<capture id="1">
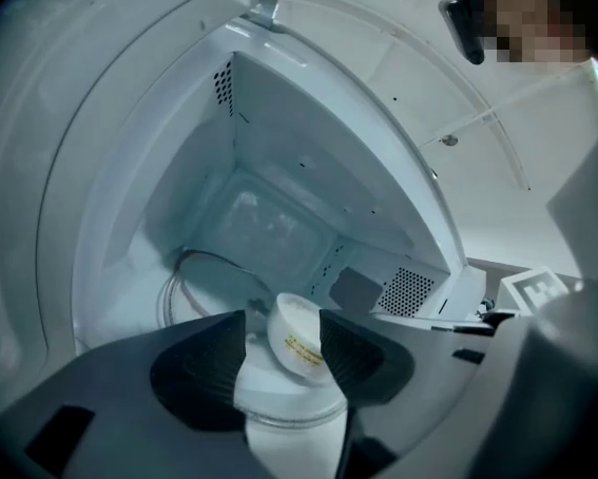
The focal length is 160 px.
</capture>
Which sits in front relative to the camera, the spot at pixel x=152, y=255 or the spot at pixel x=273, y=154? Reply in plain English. Out of the spot at pixel x=152, y=255 and the spot at pixel x=273, y=154, closest to the camera is the spot at pixel x=152, y=255.
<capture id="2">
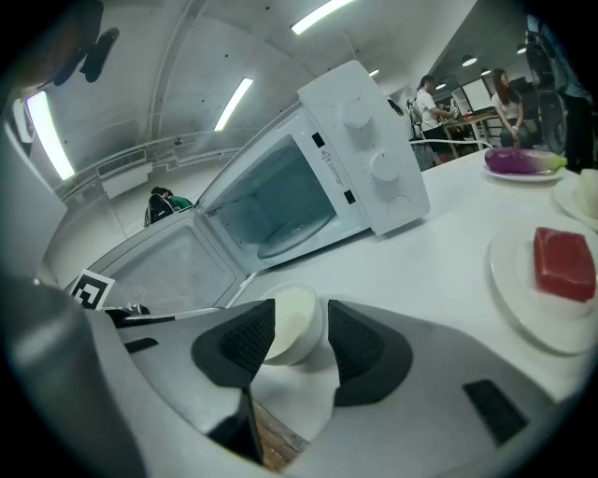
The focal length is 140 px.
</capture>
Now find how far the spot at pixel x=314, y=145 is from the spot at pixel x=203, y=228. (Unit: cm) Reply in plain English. In the real scene, the spot at pixel x=203, y=228 and the spot at pixel x=314, y=145 are separated by 30.7 cm, point to point.
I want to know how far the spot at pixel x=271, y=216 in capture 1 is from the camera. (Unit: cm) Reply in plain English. The estimated depth of the spot at pixel x=271, y=216 in capture 1 from the camera is 32.8 cm.
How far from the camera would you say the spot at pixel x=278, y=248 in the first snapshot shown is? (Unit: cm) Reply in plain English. The range from the camera to the spot at pixel x=278, y=248 in the first snapshot shown is 34.5 cm.
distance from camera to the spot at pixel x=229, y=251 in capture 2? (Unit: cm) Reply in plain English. The spot at pixel x=229, y=251 in capture 2 is at a depth of 34.2 cm.
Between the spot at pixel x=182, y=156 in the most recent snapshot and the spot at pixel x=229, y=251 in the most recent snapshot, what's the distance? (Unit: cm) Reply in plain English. Taking depth into account, the spot at pixel x=182, y=156 in the most recent snapshot and the spot at pixel x=229, y=251 in the most recent snapshot are 348.2 cm apart.
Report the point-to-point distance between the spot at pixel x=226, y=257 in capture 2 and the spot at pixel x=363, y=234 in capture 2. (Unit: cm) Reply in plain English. Measured in 3D, the distance from the spot at pixel x=226, y=257 in capture 2 to the spot at pixel x=363, y=234 in capture 2 is 32.4 cm.
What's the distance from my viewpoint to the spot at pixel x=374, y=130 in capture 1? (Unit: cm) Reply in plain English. Looking through the camera, the spot at pixel x=374, y=130 in capture 1 is about 7.7 cm away.
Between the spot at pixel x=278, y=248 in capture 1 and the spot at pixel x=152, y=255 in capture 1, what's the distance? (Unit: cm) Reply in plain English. Measured point to point, the spot at pixel x=278, y=248 in capture 1 and the spot at pixel x=152, y=255 in capture 1 are 24.3 cm apart.
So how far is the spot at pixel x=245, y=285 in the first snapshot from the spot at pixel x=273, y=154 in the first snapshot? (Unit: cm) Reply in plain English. The real-world distance between the spot at pixel x=245, y=285 in the first snapshot and the spot at pixel x=273, y=154 in the first snapshot is approximately 19.8 cm.
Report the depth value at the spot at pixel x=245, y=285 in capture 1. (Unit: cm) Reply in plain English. Seen from the camera, the spot at pixel x=245, y=285 in capture 1 lies at a depth of 24.2 cm.
